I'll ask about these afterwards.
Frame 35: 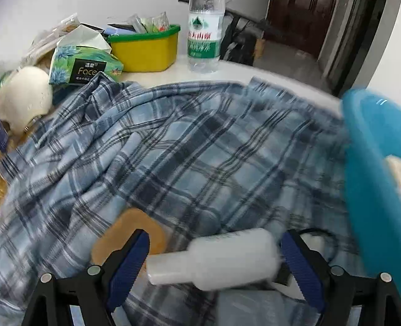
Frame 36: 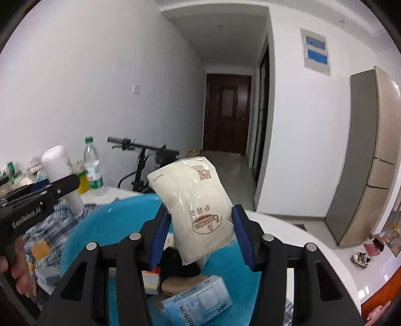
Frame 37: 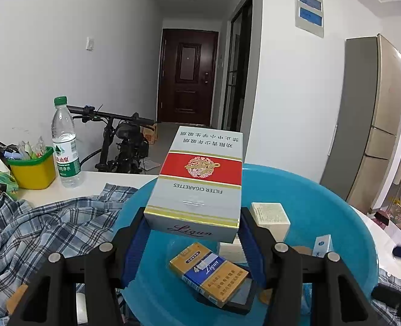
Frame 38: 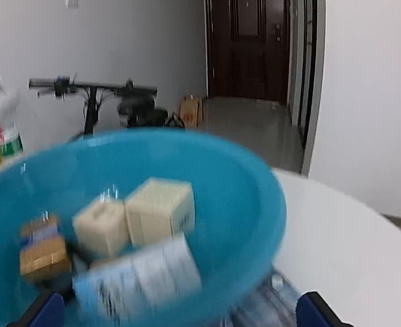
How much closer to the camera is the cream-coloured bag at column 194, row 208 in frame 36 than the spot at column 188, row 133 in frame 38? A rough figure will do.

26 cm.

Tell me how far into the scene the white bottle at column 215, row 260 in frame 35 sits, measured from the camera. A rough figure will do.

11 cm.

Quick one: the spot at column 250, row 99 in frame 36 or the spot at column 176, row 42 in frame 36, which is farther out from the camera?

The spot at column 250, row 99 in frame 36.

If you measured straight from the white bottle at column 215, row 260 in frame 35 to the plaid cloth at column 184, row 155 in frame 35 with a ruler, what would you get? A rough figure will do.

11 cm.

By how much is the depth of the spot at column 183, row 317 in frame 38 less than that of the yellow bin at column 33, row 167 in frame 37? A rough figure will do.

19 cm.

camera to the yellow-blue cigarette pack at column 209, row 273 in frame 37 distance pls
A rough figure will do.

19 cm.

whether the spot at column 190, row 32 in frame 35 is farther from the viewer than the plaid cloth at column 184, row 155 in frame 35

Yes.

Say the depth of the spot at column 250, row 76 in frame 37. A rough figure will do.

148 cm.

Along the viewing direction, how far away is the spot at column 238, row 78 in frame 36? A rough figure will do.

343 cm.

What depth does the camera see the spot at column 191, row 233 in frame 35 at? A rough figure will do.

15 cm.

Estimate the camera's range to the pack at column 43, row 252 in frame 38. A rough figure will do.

23 cm.

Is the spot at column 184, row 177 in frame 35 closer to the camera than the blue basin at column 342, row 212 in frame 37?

Yes.

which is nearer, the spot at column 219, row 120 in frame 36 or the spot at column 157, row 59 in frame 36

The spot at column 157, row 59 in frame 36.

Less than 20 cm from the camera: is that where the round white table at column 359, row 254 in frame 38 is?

No.

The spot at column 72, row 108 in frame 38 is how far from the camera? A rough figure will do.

135 cm.

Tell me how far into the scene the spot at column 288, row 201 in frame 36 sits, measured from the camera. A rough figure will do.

143 cm.

